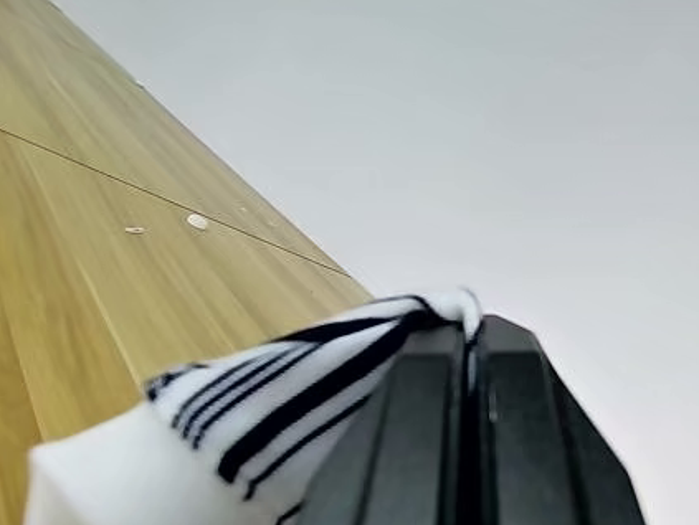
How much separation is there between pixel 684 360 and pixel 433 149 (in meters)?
0.439

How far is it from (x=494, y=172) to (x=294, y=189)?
35.8cm

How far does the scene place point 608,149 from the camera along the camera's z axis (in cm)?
59.5

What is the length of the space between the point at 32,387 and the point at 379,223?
520 mm

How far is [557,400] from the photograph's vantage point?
6.3 cm

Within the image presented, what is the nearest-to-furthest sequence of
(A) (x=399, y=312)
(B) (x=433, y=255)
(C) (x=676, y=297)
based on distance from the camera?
(A) (x=399, y=312), (C) (x=676, y=297), (B) (x=433, y=255)

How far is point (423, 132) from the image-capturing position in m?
0.761

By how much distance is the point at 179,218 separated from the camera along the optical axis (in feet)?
2.215

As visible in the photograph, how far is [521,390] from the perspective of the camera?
64 millimetres

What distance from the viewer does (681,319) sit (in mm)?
503

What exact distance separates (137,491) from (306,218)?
77.8 cm

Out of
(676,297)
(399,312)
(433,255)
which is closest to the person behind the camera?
(399,312)

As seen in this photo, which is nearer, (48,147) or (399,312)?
(399,312)

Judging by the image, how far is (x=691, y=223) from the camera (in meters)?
0.520

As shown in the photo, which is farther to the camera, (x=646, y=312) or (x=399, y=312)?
(x=646, y=312)

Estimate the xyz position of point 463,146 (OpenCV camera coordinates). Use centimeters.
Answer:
(16.4, -16.7, 71.6)

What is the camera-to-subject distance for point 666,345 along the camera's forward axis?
506mm

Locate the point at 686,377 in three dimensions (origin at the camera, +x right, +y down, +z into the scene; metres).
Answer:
(0.360, 0.122, 0.487)

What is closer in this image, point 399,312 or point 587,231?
point 399,312

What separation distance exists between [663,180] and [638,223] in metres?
0.057

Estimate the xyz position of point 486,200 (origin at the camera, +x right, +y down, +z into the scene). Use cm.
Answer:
(18.8, -8.5, 67.3)

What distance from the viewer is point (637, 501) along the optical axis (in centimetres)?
5.4

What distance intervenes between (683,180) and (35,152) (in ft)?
2.369
